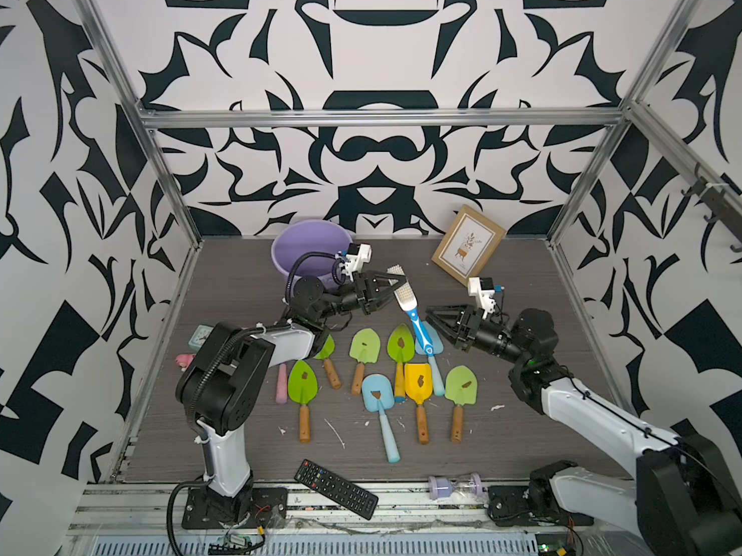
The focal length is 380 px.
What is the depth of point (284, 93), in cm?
91.1
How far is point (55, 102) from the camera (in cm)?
70.2
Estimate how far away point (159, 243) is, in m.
1.07
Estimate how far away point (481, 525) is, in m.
0.74
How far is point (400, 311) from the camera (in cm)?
76.1
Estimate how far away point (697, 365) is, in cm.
75.9
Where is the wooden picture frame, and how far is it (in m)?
(472, 241), 1.083 m
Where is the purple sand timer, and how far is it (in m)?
(438, 487), 0.749 m
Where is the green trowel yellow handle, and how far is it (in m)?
(400, 341), 0.988 m
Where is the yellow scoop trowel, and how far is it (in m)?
(418, 377), 0.924 m
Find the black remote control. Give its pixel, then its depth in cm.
(342, 492), 75.8 cm
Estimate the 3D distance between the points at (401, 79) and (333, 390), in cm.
74.7
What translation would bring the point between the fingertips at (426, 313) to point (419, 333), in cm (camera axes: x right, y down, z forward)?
-1.5, 3.8, -0.7
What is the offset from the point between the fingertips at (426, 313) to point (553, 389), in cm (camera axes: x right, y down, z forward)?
17.1, 10.5, -15.9
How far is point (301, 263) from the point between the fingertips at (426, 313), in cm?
26.6
